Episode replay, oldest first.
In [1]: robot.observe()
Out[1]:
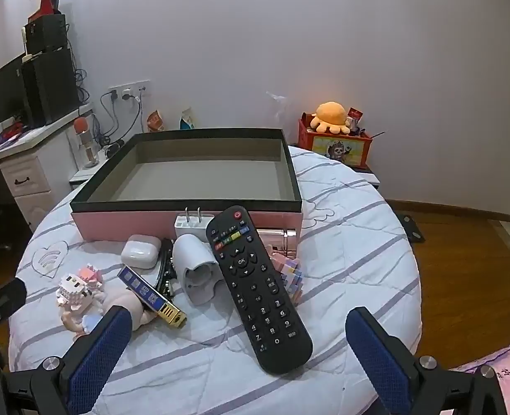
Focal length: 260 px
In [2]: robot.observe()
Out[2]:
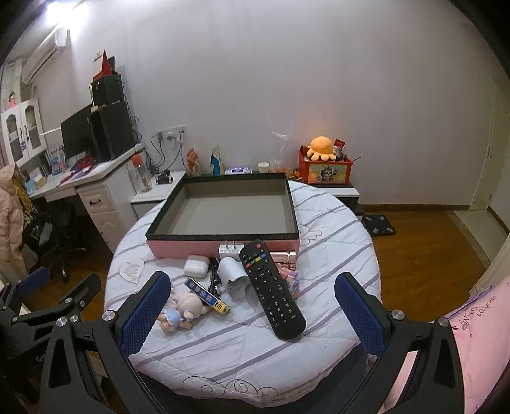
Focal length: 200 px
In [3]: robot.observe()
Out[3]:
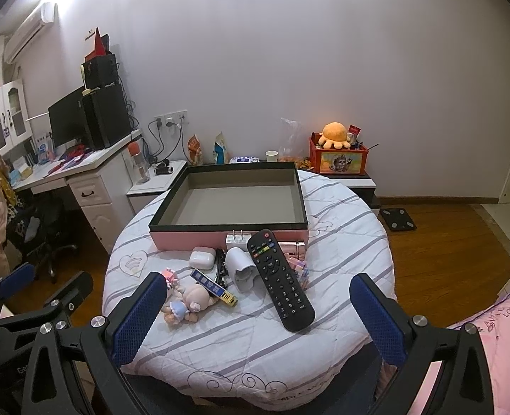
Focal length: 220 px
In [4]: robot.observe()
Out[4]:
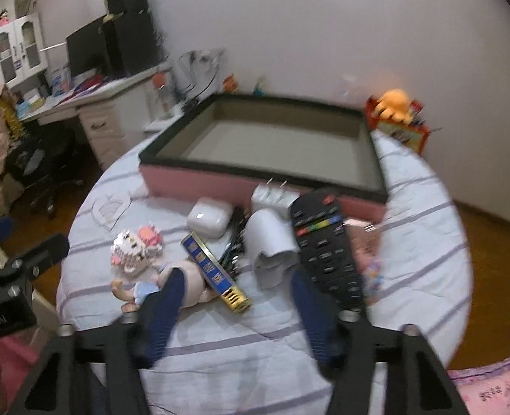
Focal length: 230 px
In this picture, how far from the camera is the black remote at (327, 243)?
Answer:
6.5 inches.
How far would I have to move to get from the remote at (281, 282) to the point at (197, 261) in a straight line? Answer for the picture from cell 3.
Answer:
5.8 inches.
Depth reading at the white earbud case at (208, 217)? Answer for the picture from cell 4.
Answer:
9.0 inches.
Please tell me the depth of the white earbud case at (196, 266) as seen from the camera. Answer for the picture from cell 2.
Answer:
12.6 inches.
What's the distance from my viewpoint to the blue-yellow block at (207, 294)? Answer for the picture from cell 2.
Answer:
10.4 inches.
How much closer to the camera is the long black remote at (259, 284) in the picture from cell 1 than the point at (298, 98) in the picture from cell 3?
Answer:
38.9 inches.
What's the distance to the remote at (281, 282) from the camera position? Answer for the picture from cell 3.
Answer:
10.9 inches.
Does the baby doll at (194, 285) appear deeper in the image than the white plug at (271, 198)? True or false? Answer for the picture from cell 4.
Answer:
False.
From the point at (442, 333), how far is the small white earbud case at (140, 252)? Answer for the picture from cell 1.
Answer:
50.3 inches.
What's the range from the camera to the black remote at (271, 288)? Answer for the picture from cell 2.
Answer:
10.0 inches.
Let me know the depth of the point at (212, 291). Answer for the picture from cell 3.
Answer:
11.2 inches.
